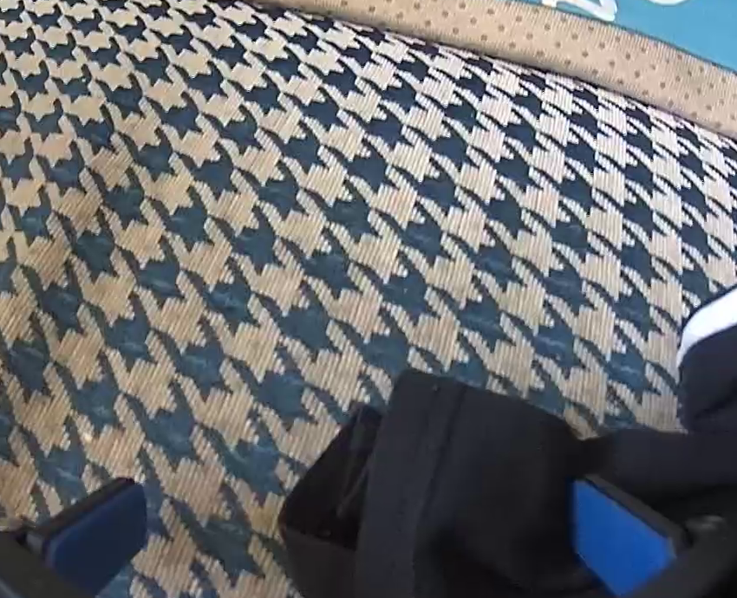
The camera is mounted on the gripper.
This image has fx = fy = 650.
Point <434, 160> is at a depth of 23.1 cm.
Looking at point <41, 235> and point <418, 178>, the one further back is point <418, 178>.
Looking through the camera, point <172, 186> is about 21.4 cm away.
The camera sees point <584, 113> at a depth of 26.0 cm.
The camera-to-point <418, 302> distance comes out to 19.9 cm.
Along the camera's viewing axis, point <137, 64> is 24.3 cm out.
